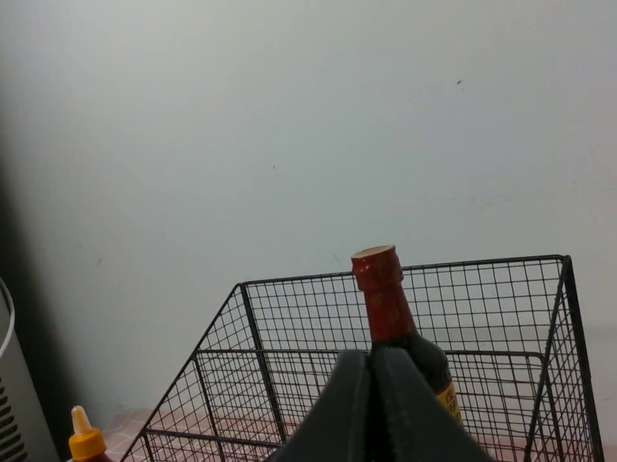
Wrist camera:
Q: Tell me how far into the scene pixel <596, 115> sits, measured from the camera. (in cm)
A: 50 centimeters
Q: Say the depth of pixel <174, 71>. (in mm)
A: 756 millimeters
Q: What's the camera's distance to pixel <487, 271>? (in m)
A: 0.60 meters
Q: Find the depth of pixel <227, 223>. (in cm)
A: 79 centimeters
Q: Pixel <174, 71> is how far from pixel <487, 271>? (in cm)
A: 46 centimeters
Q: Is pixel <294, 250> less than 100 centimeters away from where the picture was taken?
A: yes
